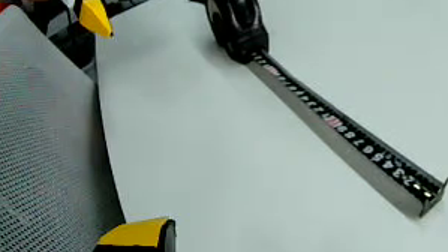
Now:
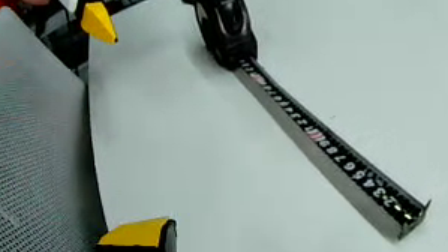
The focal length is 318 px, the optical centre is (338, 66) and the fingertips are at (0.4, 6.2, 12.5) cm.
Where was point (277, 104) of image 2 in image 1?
[293, 93]
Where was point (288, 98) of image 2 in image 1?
[303, 87]
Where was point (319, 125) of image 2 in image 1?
[336, 112]
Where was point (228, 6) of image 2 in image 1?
[241, 0]
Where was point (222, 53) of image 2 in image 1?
[234, 46]
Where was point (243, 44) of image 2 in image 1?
[255, 37]
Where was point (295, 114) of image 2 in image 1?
[311, 102]
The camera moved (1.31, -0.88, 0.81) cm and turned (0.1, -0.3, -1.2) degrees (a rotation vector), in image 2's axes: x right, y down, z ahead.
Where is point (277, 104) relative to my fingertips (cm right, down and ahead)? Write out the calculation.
Same point in image 1: (293, 93)
Lens distortion: small
With the camera's turn undone = (293, 93) rotated by (-0.1, 0.3, 1.2) degrees = (294, 93)
Shift in x = 294 - 277 = 17 px
Pixels from centre = 294 - 338 = -44 px
Depth = (focal length × move right - pixels from centre × move ahead) / shift = (318 × 1.31 - (-44) × 0.81) / 17 = (416.58 - (-35.64)) / 17 = 452.22 / 17 = 26.6 cm
Right of the camera = (x - centre x) × depth / focal length = (277 - 338) × 26.6 / 318 = -5.1 cm
Down from the camera = (y - centre y) × depth / focal length = (104 - 66) × 26.6 / 318 = 3.2 cm
From the fingertips = (right, down, depth) - fingertips = (-5.1, 3.2, 26.6) - (0.4, 6.2, 12.5) = (-5.5, -3.0, 14.1) cm
Between the fingers? no
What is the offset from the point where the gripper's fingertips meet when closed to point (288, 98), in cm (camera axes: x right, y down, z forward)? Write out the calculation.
Same point in image 1: (303, 87)
Lens distortion: small
With the camera's turn undone = (303, 87) rotated by (-0.1, 0.3, 1.2) degrees = (304, 87)
Shift in x = 304 - 288 = 16 px
Pixels from centre = 304 - 338 = -34 px
Depth = (focal length × move right - pixels from centre × move ahead) / shift = (318 × 1.31 - (-34) × 0.81) / 16 = (416.58 - (-27.54)) / 16 = 444.12 / 16 = 27.8 cm
Right of the camera = (x - centre x) × depth / focal length = (288 - 338) × 27.8 / 318 = -4.4 cm
Down from the camera = (y - centre y) × depth / focal length = (98 - 66) × 27.8 / 318 = 2.8 cm
From the fingertips = (right, down, depth) - fingertips = (-4.4, 2.8, 27.8) - (0.4, 6.2, 12.5) = (-4.8, -3.4, 15.3) cm
Between the fingers? no
